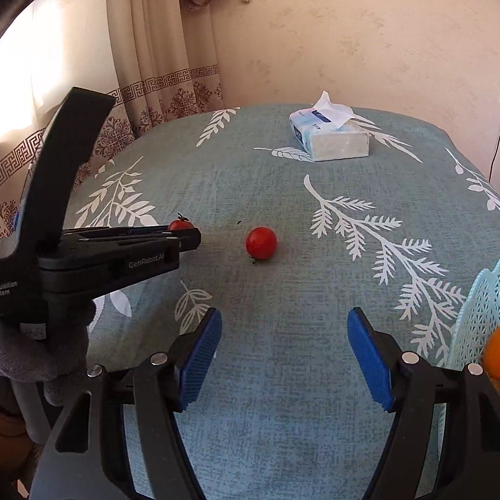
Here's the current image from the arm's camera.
If the arm drove the camera straight at either of the small red fruit at 262,238 or the tissue pack at the same speed, which would leave more time to stop before impact?
The tissue pack.
Would the small red fruit at 262,238 take up less of the picture if it were relocated to the tissue pack's position?
Yes.
If this photo were flipped upside down, would the tissue pack appear below the small red fruit at 262,238?
Yes.
